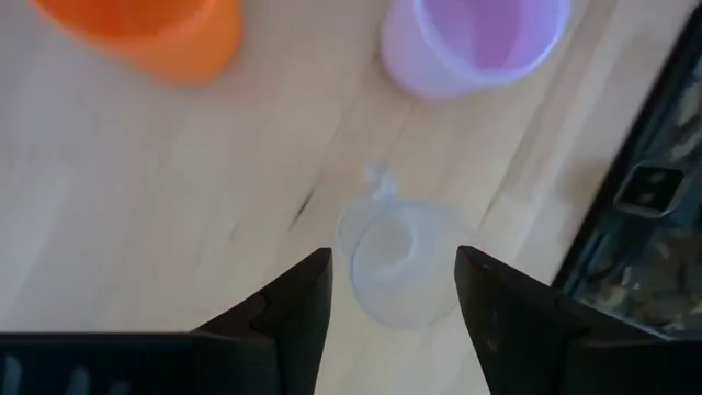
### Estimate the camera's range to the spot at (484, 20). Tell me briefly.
The depth is 25.0 cm.

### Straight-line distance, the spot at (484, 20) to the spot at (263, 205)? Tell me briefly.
Somewhere around 20.7 cm.

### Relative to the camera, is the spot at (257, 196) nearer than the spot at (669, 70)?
yes

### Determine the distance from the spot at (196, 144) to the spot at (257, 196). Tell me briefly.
Somewhere around 5.5 cm.

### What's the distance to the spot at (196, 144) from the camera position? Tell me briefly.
Roughly 24.7 cm from the viewpoint.

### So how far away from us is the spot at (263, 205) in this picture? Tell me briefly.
About 26.3 cm from the camera.

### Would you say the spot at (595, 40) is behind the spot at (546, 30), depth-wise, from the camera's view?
yes

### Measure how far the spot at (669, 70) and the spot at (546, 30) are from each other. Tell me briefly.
approx 20.8 cm

